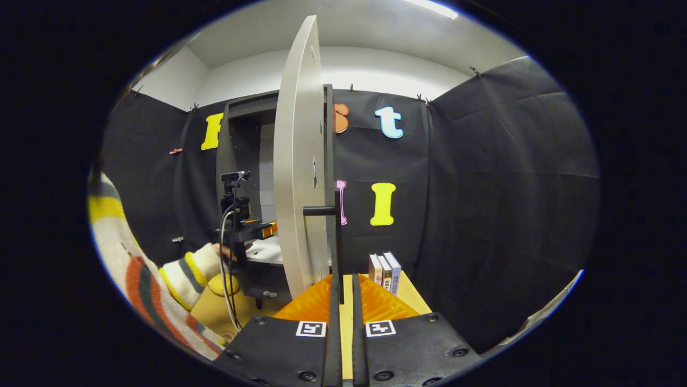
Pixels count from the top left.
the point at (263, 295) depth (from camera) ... 48 centimeters
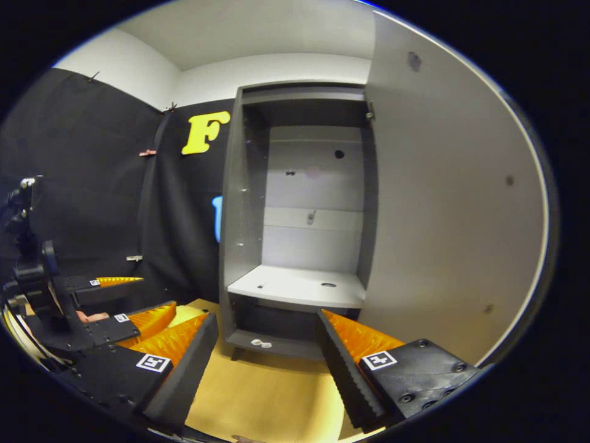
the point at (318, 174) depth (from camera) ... 64 centimeters
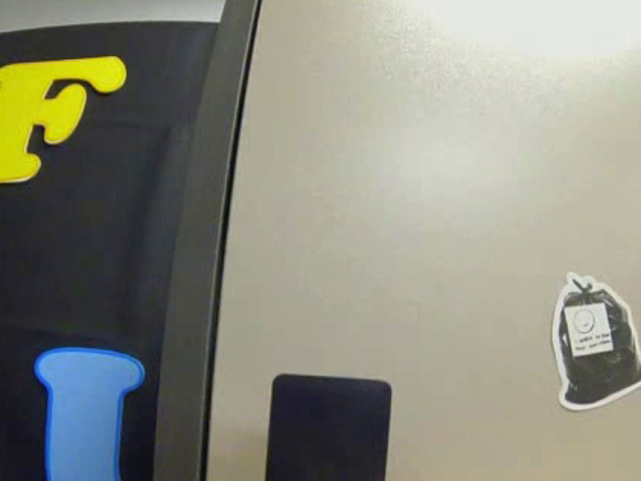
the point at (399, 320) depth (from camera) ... 15 centimeters
